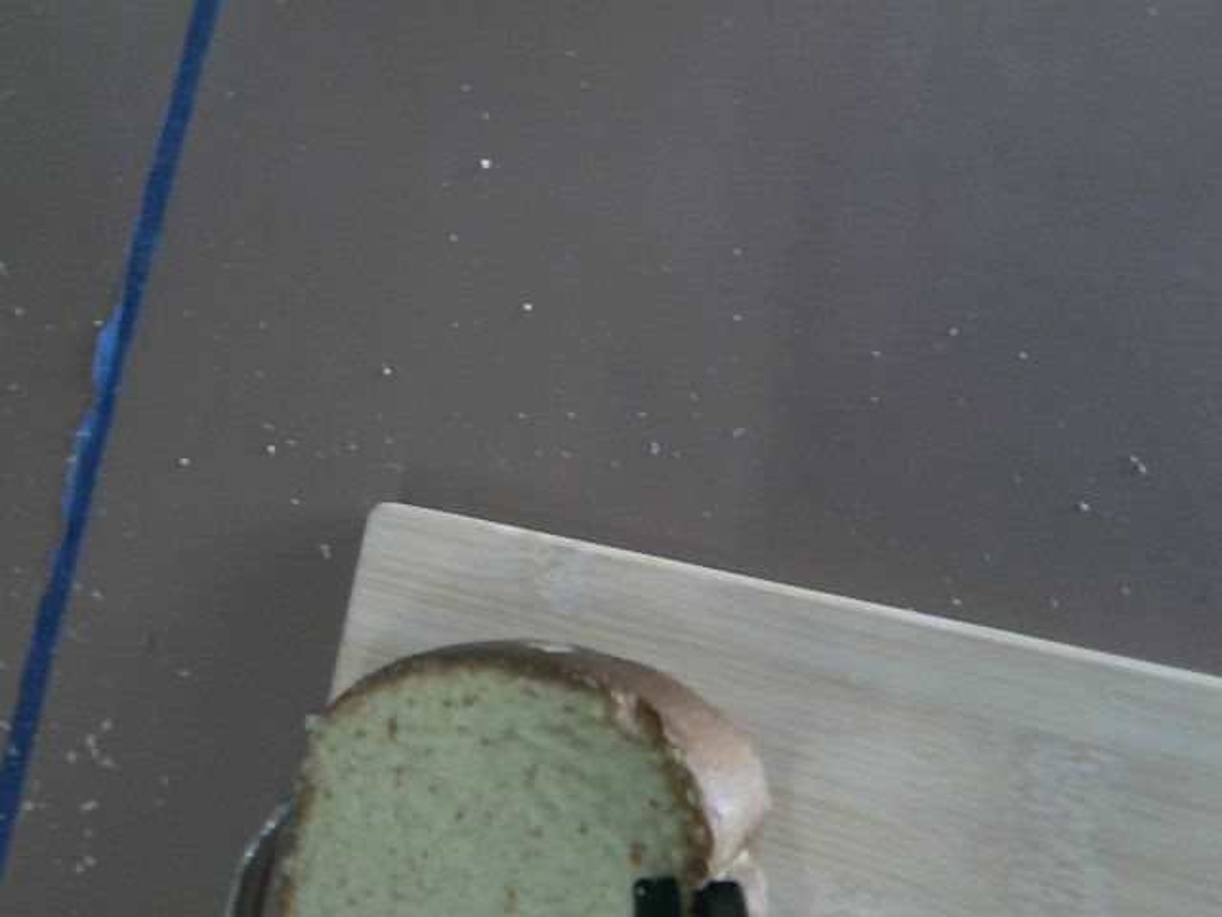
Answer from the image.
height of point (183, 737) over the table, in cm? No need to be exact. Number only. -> 0
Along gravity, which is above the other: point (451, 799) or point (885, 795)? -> point (451, 799)
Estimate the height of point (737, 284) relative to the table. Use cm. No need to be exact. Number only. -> 0
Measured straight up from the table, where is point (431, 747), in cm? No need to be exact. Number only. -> 6
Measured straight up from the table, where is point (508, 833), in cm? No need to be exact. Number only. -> 6
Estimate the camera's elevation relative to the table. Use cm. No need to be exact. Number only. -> 21
